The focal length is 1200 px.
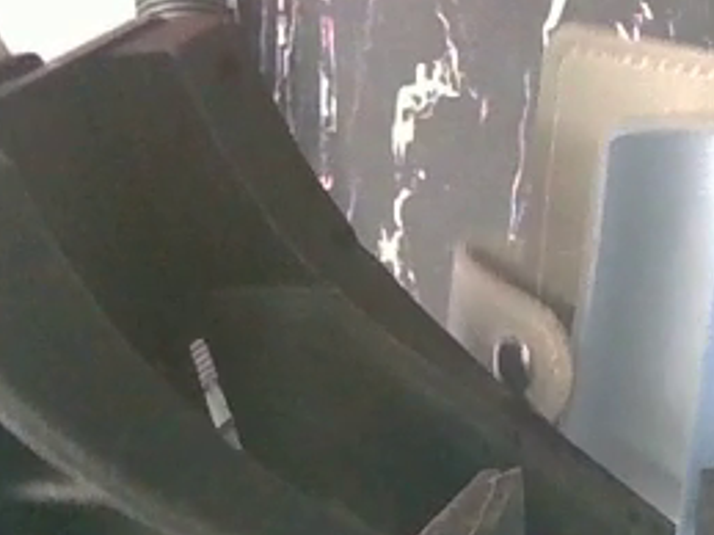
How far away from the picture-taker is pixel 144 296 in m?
0.190

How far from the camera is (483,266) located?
14.34 inches

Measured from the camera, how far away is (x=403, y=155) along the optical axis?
42.3 cm

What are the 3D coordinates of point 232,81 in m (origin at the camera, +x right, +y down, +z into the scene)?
(-0.018, -0.029, 0.196)

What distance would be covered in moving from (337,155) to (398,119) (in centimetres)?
7.7

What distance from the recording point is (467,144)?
0.370 metres

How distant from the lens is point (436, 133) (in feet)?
1.286

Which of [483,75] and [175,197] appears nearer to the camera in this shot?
[175,197]

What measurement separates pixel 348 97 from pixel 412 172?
70 millimetres

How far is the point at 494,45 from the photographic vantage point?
34.6 centimetres

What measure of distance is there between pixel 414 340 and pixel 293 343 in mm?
19

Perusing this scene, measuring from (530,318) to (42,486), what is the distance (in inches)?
7.40

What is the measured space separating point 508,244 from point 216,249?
16.6 cm

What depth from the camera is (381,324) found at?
19.1 centimetres

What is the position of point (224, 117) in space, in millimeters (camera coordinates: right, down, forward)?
(-19, -22, 191)

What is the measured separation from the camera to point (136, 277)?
189 millimetres

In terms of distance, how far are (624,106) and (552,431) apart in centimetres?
10.6

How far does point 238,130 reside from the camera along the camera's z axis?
19.2 cm

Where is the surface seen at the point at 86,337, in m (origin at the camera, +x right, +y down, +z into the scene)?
(-0.031, 0.009, 0.152)
